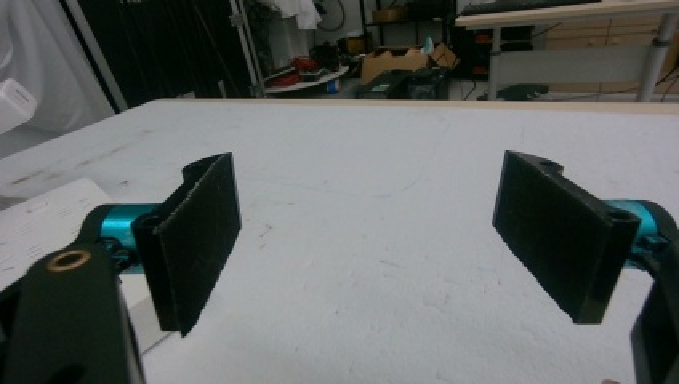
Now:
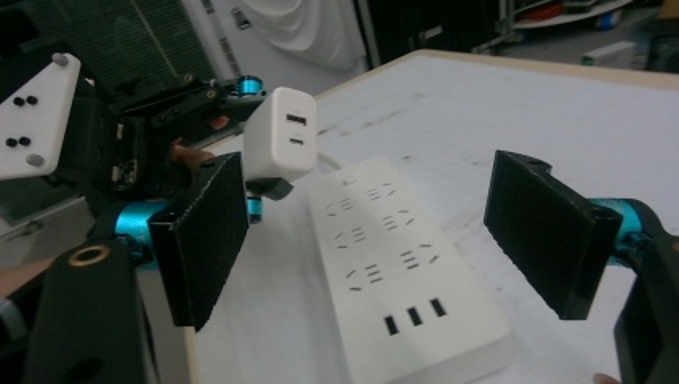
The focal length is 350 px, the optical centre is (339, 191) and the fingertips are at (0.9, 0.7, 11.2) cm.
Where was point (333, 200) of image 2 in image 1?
[9, 230]
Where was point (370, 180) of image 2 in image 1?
[64, 200]
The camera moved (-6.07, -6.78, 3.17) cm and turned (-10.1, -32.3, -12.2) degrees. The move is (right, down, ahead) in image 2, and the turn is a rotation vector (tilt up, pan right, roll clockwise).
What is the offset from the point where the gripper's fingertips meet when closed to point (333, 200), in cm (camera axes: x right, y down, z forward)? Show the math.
Same point in image 1: (9, 230)
Lens distortion: small
With the camera's turn undone = (9, 230) rotated by (10.1, 32.3, 12.2) degrees = (274, 130)
Shift in y = 130 - 200 = -70 px
Pixels from centre = 130 - 191 = -61 px
Depth = (focal length * move down - pixels from centre * move ahead) / shift = (350 * (-6.78) - (-61) * 3.17) / (-70) = (-2373 - (-193.37)) / (-70) = -2179.63 / (-70) = 31.1 cm
Right of the camera = (x - centre x) * depth / focal length = (333 - 339) * 31.1 / 350 = -0.5 cm
Down from the camera = (y - centre y) * depth / focal length = (200 - 191) * 31.1 / 350 = 0.8 cm
Offset = (right, down, depth) - fingertips = (-0.5, 0.8, 31.1) - (0.9, 0.7, 11.2) = (-1.4, 0.1, 19.9) cm
Would the fingertips close on that exact spot? no
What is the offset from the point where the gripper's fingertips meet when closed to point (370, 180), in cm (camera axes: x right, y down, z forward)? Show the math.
Same point in image 1: (64, 200)
Lens distortion: small
With the camera's turn undone = (64, 200) rotated by (10.1, 32.3, 12.2) degrees = (309, 113)
Shift in y = 113 - 180 = -67 px
Pixels from centre = 113 - 191 = -78 px
Depth = (focal length * move down - pixels from centre * move ahead) / shift = (350 * (-6.78) - (-78) * 3.17) / (-67) = (-2373 - (-247.26)) / (-67) = -2125.74 / (-67) = 31.7 cm
Right of the camera = (x - centre x) * depth / focal length = (370 - 339) * 31.7 / 350 = 2.8 cm
Down from the camera = (y - centre y) * depth / focal length = (180 - 191) * 31.7 / 350 = -1.0 cm
Offset = (right, down, depth) - fingertips = (2.8, -1.0, 31.7) - (0.9, 0.7, 11.2) = (1.9, -1.7, 20.5) cm
Would the fingertips close on that exact spot? no
